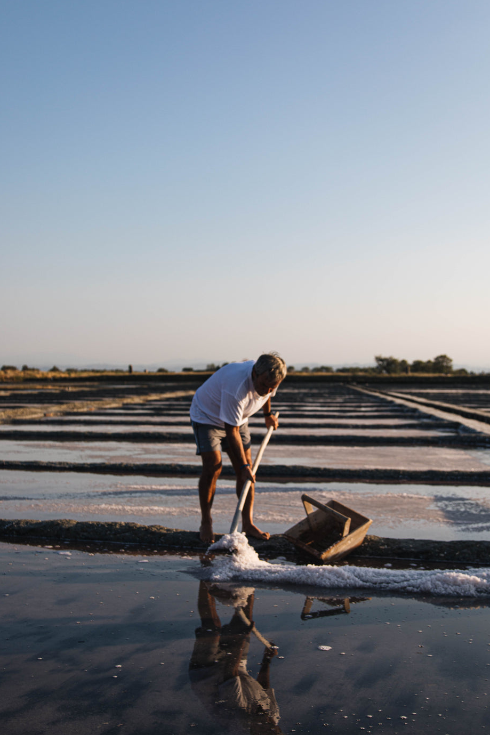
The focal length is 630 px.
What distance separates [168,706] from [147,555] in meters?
1.69

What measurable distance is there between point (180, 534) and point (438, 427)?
843 centimetres

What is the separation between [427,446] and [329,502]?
5160 millimetres

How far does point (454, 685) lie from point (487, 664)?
0.23m

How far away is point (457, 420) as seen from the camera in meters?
11.3

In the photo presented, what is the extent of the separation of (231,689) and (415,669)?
657 mm

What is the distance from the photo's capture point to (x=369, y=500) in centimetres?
515

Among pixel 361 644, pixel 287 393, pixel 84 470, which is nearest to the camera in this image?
pixel 361 644

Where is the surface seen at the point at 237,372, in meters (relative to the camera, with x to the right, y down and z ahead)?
(-0.04, 0.03, 3.80)

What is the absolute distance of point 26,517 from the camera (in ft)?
14.3

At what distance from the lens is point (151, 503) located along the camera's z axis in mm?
4927

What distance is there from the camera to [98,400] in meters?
18.4

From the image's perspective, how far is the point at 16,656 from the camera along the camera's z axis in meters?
2.24

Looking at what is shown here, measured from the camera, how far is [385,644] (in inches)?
93.8

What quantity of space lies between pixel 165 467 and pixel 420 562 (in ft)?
11.9

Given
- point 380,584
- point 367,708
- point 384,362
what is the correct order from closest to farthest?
point 367,708 < point 380,584 < point 384,362

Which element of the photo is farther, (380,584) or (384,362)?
(384,362)

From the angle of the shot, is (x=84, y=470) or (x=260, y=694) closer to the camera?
(x=260, y=694)

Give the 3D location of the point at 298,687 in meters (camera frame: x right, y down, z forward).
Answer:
(0.17, 1.04, 2.04)

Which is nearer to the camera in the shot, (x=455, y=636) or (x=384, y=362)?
(x=455, y=636)

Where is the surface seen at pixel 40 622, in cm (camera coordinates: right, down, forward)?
(-83, 103, 255)

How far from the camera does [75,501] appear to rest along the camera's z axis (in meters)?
4.91

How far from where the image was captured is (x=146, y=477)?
623 cm
